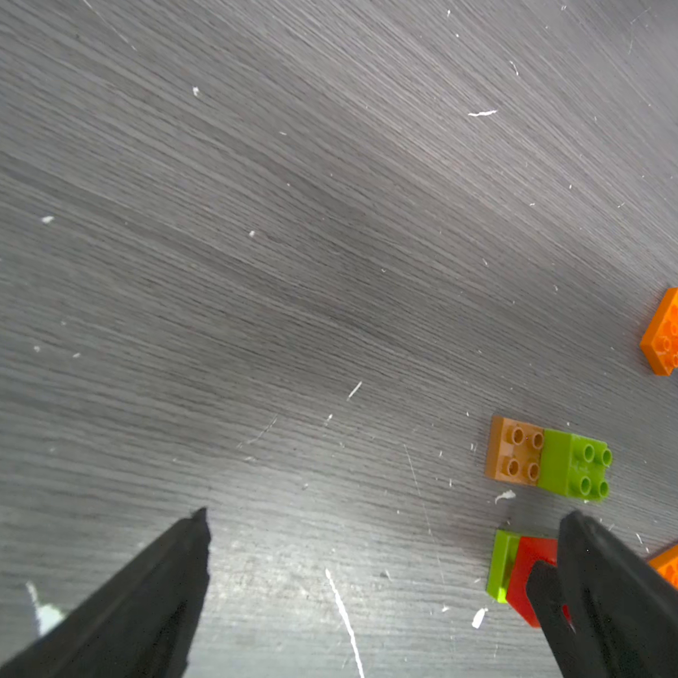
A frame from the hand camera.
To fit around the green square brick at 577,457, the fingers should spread 1.4 inches.
